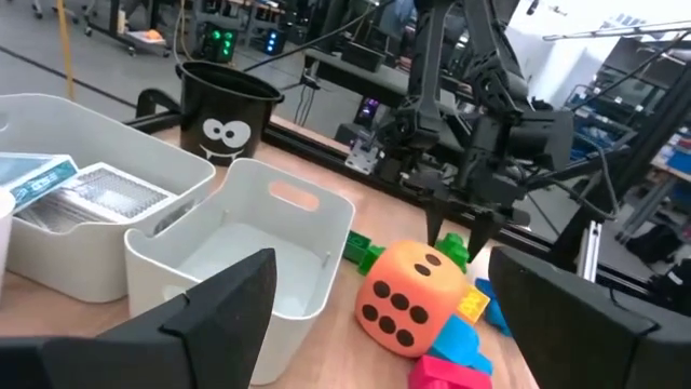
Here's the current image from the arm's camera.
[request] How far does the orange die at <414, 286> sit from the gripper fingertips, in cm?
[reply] About 20.3 centimetres.
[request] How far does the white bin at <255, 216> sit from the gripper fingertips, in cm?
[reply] About 31.6 centimetres.
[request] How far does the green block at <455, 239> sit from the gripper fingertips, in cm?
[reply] About 41.4 centimetres.
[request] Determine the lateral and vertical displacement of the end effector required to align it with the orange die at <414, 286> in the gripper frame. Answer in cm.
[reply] Right by 4.5 centimetres; down by 11.8 centimetres.
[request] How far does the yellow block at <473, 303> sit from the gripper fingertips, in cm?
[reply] About 34.4 centimetres.
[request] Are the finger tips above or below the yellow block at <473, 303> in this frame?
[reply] Above.
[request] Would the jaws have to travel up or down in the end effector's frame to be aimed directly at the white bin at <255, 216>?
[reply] Down.
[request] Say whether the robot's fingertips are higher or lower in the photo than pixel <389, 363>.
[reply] Higher.
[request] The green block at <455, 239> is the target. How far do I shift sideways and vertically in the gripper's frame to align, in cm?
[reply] Right by 14.0 centimetres; down by 16.9 centimetres.
